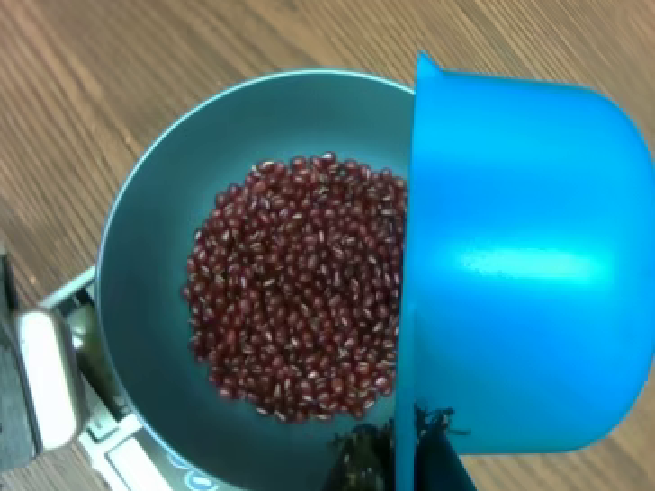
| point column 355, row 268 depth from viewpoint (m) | 0.27 |
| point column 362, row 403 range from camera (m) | 0.27 |
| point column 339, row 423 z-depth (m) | 0.27 |
